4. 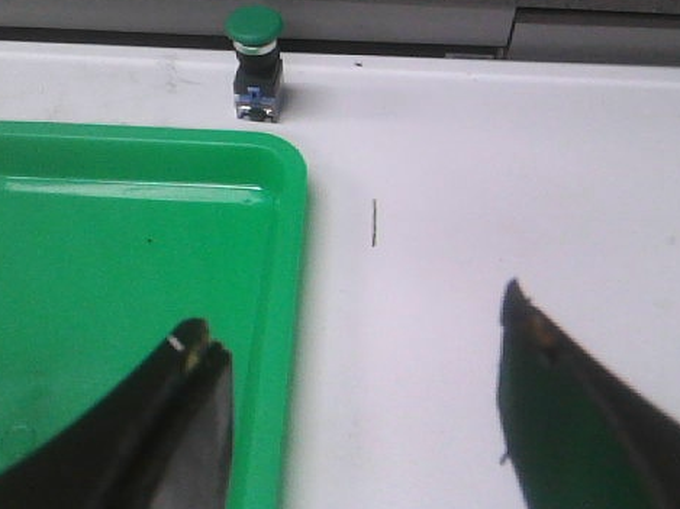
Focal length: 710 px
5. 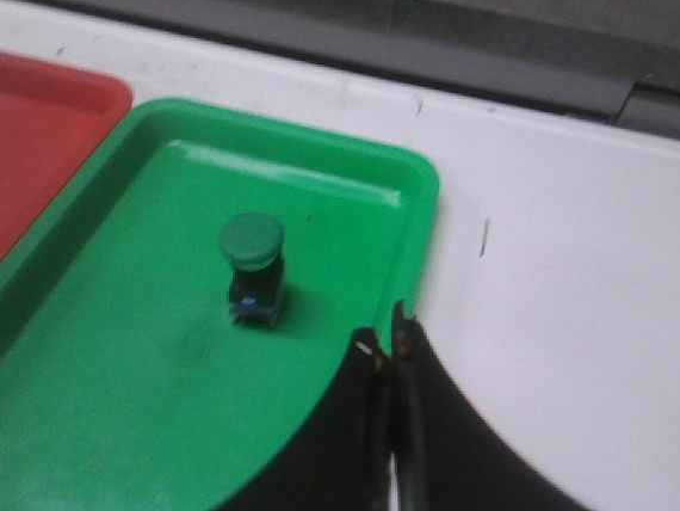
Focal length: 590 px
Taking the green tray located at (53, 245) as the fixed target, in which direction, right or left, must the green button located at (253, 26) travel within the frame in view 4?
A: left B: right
A

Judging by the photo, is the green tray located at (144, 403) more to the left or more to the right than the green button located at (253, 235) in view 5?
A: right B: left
B

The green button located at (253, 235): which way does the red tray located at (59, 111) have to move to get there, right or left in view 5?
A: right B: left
A

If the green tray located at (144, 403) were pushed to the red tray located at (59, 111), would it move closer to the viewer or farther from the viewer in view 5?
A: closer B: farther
B

